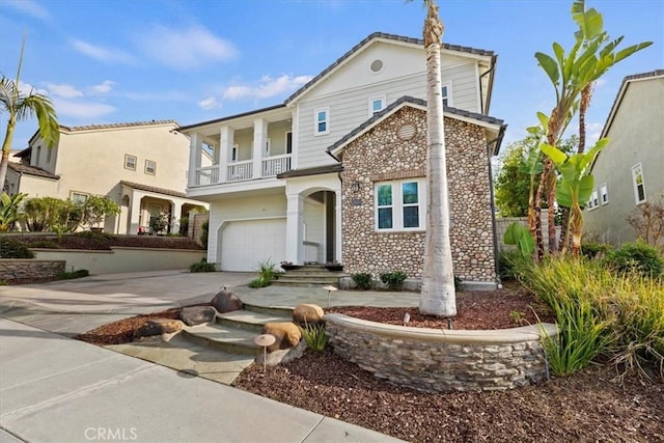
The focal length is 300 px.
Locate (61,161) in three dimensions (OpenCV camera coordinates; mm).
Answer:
(-16428, -3658, 18156)

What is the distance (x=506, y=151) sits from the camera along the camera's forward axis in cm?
2391

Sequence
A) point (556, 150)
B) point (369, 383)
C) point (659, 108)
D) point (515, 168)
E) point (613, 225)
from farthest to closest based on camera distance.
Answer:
point (515, 168) → point (613, 225) → point (659, 108) → point (556, 150) → point (369, 383)

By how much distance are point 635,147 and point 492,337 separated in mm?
16224

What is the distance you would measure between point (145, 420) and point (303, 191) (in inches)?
382

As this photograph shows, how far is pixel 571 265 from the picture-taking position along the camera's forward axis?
5.98 metres

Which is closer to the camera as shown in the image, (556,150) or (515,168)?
(556,150)

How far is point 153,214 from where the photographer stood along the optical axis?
2241 centimetres

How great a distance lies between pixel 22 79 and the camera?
33.8ft

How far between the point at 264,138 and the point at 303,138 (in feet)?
6.51

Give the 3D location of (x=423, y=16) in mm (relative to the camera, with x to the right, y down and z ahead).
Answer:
(1748, -3911, 5688)

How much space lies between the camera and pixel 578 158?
6.91 m

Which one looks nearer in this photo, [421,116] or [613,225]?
[421,116]

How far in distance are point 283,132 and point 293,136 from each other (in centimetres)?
218

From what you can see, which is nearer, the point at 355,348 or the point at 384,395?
the point at 384,395

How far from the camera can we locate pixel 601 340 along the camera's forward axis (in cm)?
387

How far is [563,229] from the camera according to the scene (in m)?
8.44

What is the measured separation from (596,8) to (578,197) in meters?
5.00

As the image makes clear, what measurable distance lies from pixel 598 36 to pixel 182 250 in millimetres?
19392

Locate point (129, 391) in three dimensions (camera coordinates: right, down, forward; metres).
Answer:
(-2.40, 2.02, 3.54)

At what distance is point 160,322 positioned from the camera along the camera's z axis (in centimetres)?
535

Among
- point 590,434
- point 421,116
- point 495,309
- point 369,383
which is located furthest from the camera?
point 421,116

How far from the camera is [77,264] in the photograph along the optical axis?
13.1 metres
